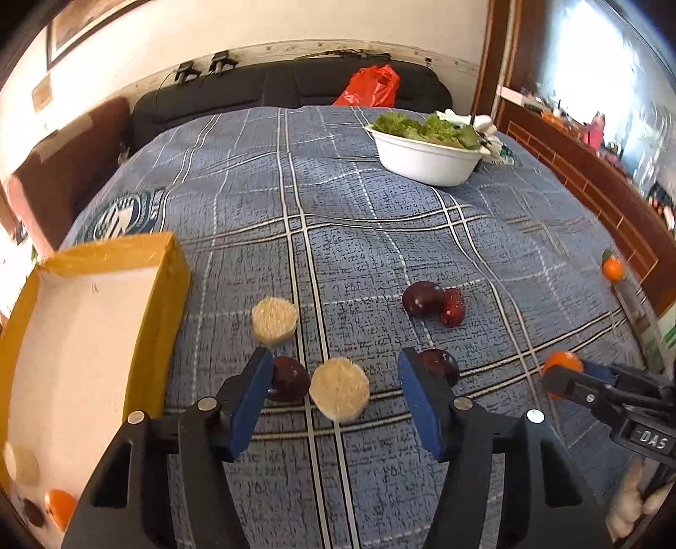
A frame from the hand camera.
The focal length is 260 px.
Give me the depth of the spot at pixel column 325, row 211.
242 mm
How much is the distance from the spot at pixel column 457, row 327 to the spot at pixel column 349, row 67?
1468 mm
Find the depth of the plum at pixel column 422, row 299. Not visible? Then just say 'NOT_FOUND'.
162 mm
Find the real distance, not the image one, between the spot at pixel column 334, row 177 and the red bag at pixel column 372, row 86. Not visible? Then just say 'NOT_FOUND'.
820 mm
Point to a beige round slice, then give the depth in mm. Not visible? Then just say 'NOT_FOUND'.
column 340, row 388, 116 mm
How distant is the yellow box at pixel column 168, row 295 from the spot at pixel column 304, row 175? Not visible? Then just say 'NOT_FOUND'.
202 mm
